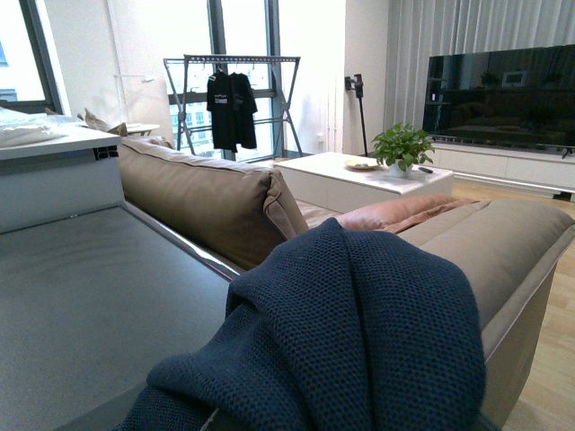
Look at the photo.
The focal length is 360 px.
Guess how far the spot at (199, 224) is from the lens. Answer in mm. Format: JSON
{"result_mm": 719}
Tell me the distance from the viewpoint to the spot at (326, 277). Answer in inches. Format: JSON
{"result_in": 2.8}
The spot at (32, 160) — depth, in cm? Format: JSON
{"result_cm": 55.5}
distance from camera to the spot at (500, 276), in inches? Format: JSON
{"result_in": 26.8}
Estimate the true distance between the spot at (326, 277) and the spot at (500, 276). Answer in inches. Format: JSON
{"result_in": 29.0}
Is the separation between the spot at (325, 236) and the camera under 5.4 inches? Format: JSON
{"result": true}
